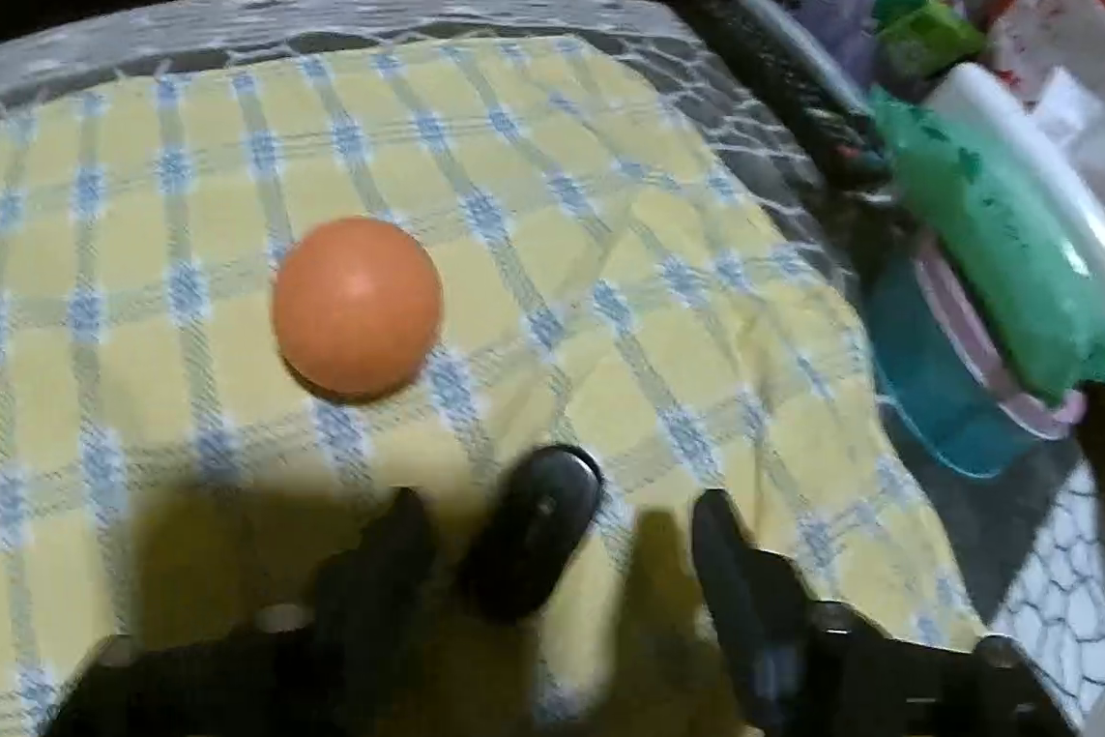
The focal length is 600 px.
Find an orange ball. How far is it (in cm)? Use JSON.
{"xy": [358, 308], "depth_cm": 11.1}
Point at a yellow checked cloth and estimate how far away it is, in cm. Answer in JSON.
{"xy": [80, 329], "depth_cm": 11.1}
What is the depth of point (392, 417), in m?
0.130
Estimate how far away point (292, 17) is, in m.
0.204
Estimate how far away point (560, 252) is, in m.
0.171
